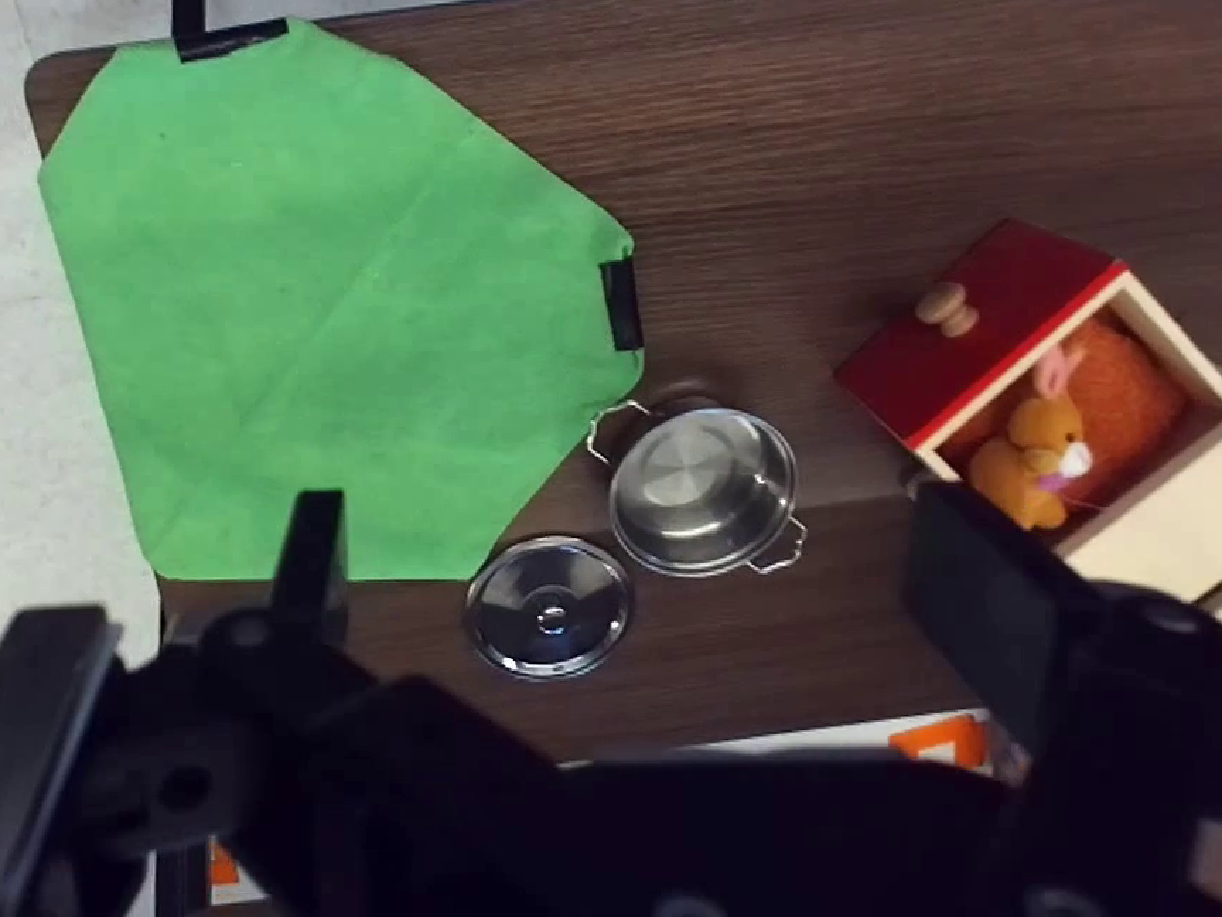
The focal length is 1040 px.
| estimated 3D distance, the brown table located at [867, 84] to the steel pot located at [700, 490] | 21 cm |
| the round lid located at [550, 610] real width | 9 cm |
| the round lid located at [550, 610] camera range | 58 cm |
| the brown table located at [867, 84] distance from viewpoint | 47 cm |
